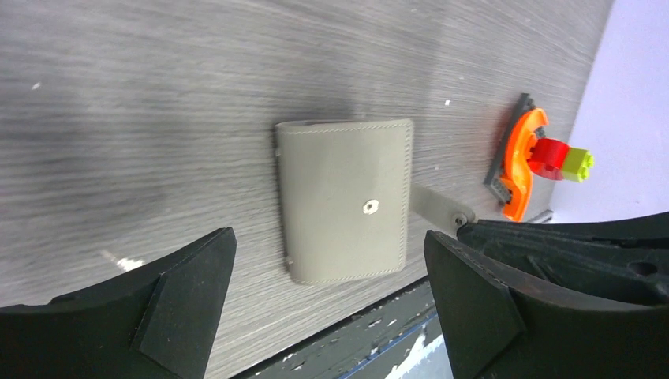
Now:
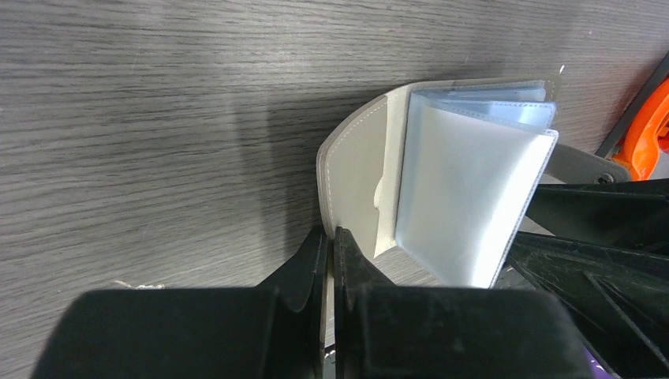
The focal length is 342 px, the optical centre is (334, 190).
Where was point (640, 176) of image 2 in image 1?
[521, 194]
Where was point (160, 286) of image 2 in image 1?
[140, 261]
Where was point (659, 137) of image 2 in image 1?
[527, 160]
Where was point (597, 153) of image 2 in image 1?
[487, 175]
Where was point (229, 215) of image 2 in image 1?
[202, 197]
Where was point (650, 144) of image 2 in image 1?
[522, 167]
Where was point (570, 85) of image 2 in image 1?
[456, 116]
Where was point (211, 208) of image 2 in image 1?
[188, 188]
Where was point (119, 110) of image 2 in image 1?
[127, 97]
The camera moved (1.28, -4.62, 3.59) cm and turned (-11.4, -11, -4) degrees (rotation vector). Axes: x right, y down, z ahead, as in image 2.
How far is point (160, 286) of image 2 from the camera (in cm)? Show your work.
In image 1: (140, 261)
Lens distortion: small
With the camera's turn undone = (140, 261) rotated by (11.4, 11, 4) degrees = (220, 179)
Parallax in y = 179 − 286 = -107 px
Pixels from centre = 179 − 190 = -11 px
Depth = (focal length × move down − pixels from centre × move ahead) ÷ parallax = (342 × (-4.62) − (-11) × 3.59) ÷ (-107) = (-1580.04 − (-39.49)) ÷ (-107) = -1540.55 ÷ (-107) = 14.4 cm
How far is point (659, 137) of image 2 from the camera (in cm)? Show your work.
In image 1: (527, 160)
Lens distortion: small
With the camera's turn undone = (527, 160) rotated by (11.4, 11, 4) degrees = (640, 98)
Parallax in y = 98 − 137 = -39 px
Pixels from centre = 98 − 190 = -92 px
Depth = (focal length × move down − pixels from centre × move ahead) ÷ parallax = (342 × (-4.62) − (-92) × 3.59) ÷ (-39) = (-1580.04 − (-330.28)) ÷ (-39) = -1249.76 ÷ (-39) = 32.0 cm
